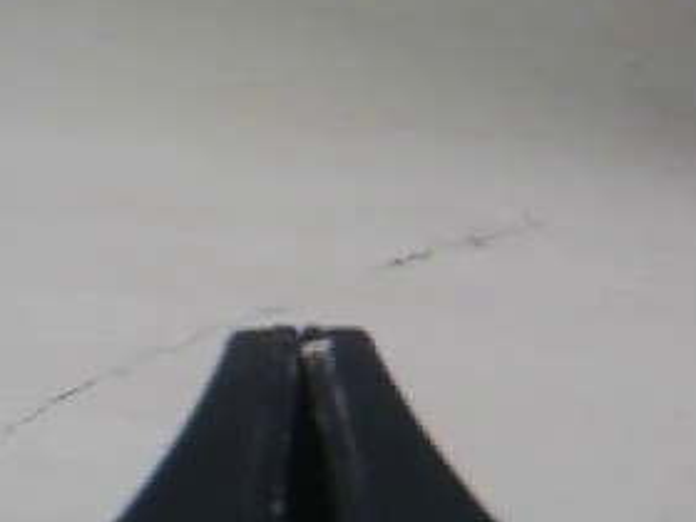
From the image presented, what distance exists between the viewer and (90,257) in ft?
1.22

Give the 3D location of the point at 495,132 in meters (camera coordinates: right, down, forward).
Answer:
(0.052, -0.045, 0.431)

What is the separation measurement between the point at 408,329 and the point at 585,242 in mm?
71

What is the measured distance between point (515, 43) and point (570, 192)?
0.09 m

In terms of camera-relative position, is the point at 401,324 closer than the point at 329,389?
No

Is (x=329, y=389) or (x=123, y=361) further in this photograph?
(x=123, y=361)

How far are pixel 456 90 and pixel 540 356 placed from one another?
0.13 m

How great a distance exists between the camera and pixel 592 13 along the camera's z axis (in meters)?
0.49

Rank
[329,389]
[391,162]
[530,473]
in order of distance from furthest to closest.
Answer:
[391,162] → [530,473] → [329,389]

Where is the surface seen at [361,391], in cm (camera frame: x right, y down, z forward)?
(0.1, 1.1, 10.3)

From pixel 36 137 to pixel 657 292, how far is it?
20.7 cm

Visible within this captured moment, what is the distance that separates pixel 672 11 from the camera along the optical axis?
1.642 feet

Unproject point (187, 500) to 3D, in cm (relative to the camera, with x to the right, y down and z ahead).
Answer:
(-1.1, 1.6, 8.6)

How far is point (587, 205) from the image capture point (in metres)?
0.40

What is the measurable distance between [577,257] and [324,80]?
119 millimetres

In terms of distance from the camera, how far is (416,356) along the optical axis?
35.1cm

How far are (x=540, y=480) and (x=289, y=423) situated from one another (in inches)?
9.25

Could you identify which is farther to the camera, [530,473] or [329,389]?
[530,473]

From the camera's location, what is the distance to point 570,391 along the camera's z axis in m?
0.35

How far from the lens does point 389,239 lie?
38.5cm

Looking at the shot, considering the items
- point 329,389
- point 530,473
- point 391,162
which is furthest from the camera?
point 391,162

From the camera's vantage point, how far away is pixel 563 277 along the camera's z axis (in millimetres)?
379

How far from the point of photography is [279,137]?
420 mm
